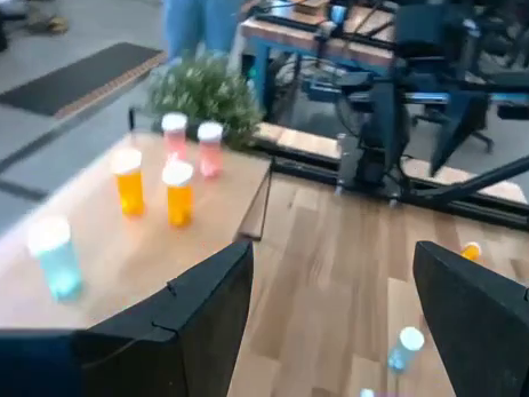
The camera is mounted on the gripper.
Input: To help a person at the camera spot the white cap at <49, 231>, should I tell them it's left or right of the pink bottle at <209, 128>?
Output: Left
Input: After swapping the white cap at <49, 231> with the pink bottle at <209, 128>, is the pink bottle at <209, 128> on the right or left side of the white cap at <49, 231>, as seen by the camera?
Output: Left
